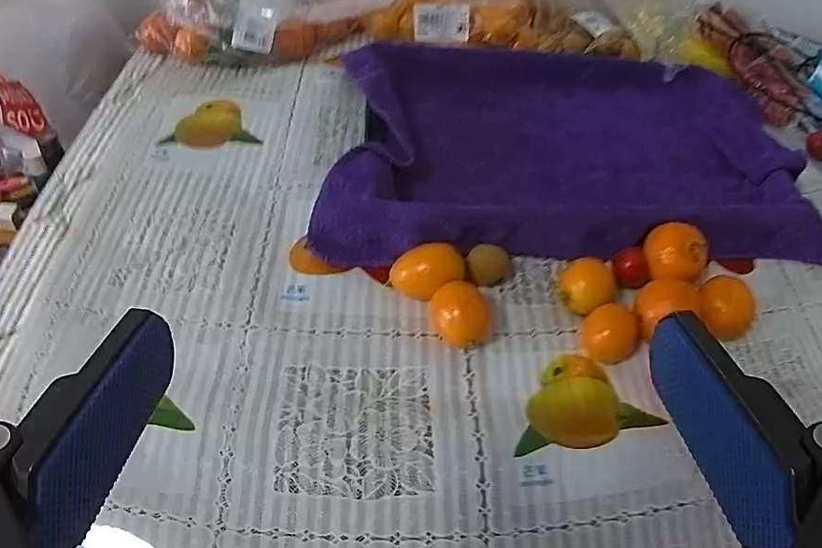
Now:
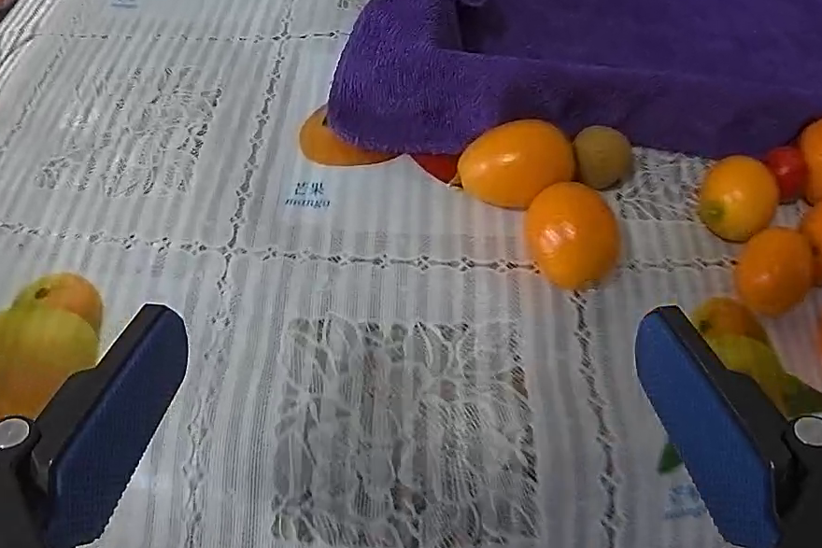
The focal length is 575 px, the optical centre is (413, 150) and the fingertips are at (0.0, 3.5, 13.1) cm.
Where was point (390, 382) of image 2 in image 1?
[346, 401]
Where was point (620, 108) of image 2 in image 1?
[502, 232]
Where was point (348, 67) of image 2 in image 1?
[319, 212]
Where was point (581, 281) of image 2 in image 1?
[466, 343]
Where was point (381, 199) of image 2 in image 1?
[342, 295]
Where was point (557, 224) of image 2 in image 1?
[448, 308]
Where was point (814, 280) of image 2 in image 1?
[639, 339]
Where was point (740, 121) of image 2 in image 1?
[596, 233]
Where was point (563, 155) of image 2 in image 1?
[457, 264]
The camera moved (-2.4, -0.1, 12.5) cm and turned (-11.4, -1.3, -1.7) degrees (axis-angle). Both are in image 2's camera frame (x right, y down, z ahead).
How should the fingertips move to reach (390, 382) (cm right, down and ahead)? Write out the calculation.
Same point in image 1: (346, 401)
Lens distortion: too large to triangulate
Depth ≈ 16.8 cm
Right of the camera ≈ -0.7 cm
Down from the camera ≈ 7.2 cm
Offset = (right, down, depth) − fingertips = (-0.7, 7.2, 16.8) − (0.0, 3.5, 13.1) = (-0.7, 3.7, 3.7) cm
Between the fingers? no
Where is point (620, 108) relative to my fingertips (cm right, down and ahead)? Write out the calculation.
Same point in image 1: (502, 232)
Lens distortion: too large to triangulate
Depth ≈ 22.3 cm
Right of the camera ≈ 8.4 cm
Down from the camera ≈ -1.7 cm
Offset = (right, down, depth) − fingertips = (8.4, -1.7, 22.3) − (0.0, 3.5, 13.1) = (8.4, -5.2, 9.2) cm
Between the fingers? no
